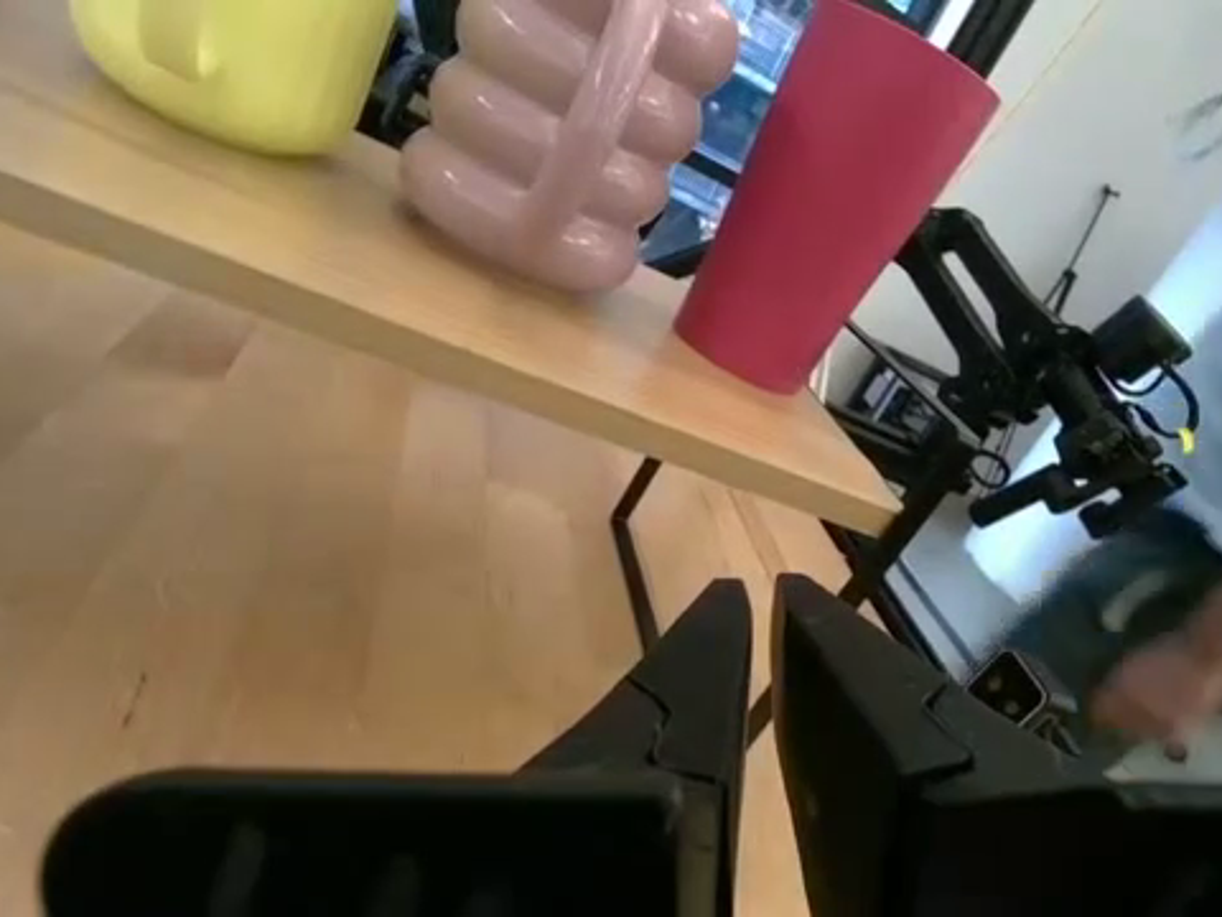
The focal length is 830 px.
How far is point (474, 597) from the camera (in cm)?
36.1
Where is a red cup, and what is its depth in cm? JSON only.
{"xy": [882, 110], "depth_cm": 27.3}
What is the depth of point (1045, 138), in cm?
300.2
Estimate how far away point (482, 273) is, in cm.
26.5
